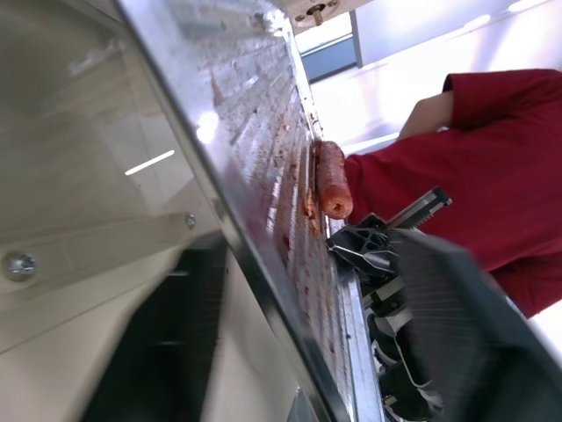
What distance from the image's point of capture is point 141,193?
220 millimetres

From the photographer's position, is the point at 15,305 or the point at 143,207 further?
the point at 143,207

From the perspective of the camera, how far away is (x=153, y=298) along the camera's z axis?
7.6 centimetres

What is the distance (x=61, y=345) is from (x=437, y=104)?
0.925m

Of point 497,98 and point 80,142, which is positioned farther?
point 497,98

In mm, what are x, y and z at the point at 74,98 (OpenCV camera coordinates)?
(-115, -64, 189)

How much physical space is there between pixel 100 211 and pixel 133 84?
4.38 inches

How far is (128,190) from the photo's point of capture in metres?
0.209

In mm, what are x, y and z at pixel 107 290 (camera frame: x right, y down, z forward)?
(-87, 39, 171)

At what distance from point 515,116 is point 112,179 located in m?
0.907

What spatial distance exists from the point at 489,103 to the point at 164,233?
85.8 centimetres

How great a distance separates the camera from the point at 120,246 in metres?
0.188

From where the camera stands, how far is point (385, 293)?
0.217 meters

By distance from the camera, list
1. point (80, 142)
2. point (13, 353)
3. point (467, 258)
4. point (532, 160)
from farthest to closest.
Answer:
point (532, 160) > point (80, 142) > point (13, 353) > point (467, 258)

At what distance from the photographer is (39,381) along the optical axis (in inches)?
5.14

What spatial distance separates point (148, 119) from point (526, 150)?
2.711 feet

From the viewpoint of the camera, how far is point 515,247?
0.781 m

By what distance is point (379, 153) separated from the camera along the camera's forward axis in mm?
858

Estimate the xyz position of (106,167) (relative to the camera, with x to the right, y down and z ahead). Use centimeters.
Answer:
(-10.1, -2.6, 19.7)

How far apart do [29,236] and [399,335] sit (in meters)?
0.202

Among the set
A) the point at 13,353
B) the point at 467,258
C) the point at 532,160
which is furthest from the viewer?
the point at 532,160

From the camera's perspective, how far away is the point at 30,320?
5.23 inches
